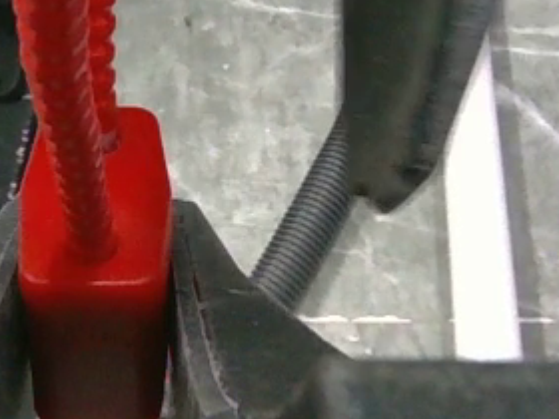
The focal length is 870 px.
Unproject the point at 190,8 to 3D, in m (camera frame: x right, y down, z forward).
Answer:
(-0.055, -0.123, 0.520)

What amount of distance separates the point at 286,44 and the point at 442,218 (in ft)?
0.450

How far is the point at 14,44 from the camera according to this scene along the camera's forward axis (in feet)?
1.762

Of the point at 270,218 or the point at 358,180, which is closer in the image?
the point at 358,180

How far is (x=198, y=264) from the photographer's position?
11.0cm

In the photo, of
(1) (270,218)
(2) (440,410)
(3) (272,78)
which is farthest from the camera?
(3) (272,78)

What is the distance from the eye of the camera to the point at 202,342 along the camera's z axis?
8.7cm

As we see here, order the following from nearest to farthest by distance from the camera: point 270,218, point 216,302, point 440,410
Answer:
point 440,410 < point 216,302 < point 270,218

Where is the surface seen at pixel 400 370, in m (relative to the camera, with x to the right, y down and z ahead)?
(0.005, 0.006, 0.036)

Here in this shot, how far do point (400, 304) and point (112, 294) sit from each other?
1.024 ft

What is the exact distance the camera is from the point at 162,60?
50.9cm

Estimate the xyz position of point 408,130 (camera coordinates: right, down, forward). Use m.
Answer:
(0.014, -0.009, 0.101)

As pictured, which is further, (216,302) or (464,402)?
(216,302)

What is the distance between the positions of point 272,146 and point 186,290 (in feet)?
1.190

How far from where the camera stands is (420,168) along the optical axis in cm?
10.2

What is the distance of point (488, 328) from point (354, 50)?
0.881 ft

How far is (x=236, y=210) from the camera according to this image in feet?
1.478

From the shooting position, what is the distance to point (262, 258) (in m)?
0.413

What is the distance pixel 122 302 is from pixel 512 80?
367 mm

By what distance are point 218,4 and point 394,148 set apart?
43.3 cm

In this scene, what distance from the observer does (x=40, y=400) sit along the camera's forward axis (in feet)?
0.391

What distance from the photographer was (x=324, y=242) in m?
0.415

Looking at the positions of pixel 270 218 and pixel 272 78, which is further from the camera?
pixel 272 78
